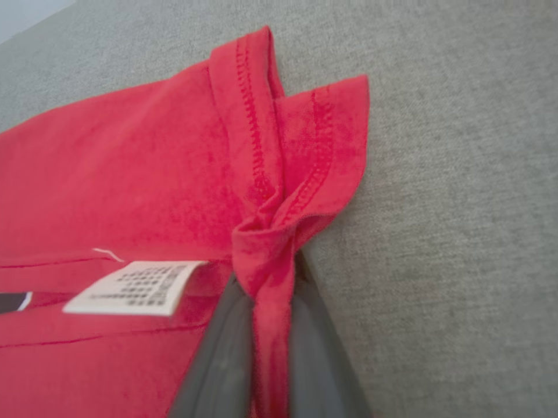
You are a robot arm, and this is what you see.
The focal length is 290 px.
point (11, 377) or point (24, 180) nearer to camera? When point (11, 377) and point (24, 180) are compared by distance to the camera, the closer is point (11, 377).
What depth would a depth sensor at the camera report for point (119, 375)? The depth at point (119, 375) is 9.3 centimeters.
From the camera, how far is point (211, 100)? In camera coordinates, point (211, 100) has a depth of 11.9 centimeters.
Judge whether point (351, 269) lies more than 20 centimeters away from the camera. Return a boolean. false
